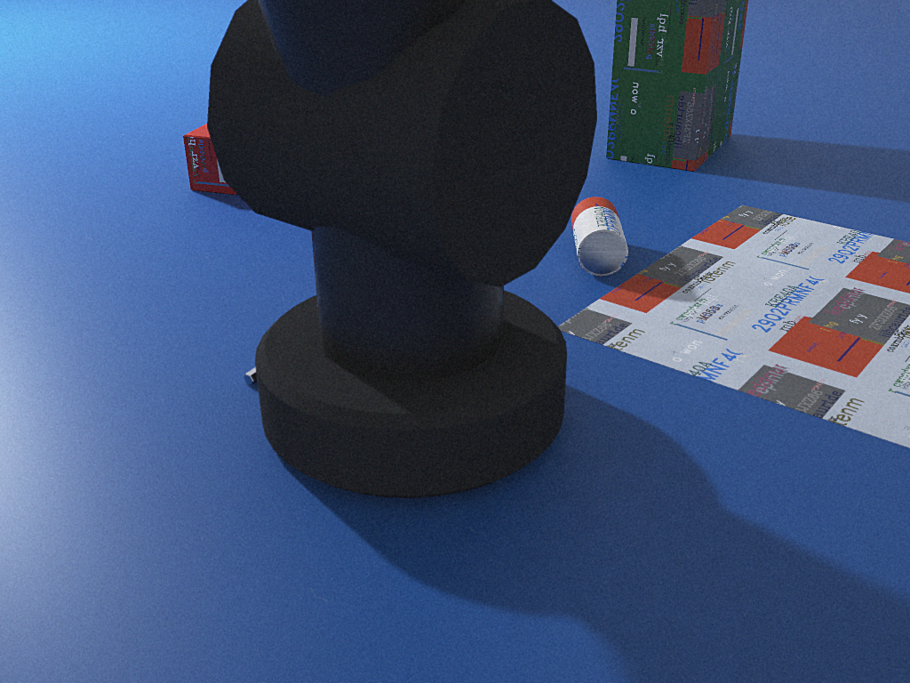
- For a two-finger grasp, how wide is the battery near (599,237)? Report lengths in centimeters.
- 2.5cm
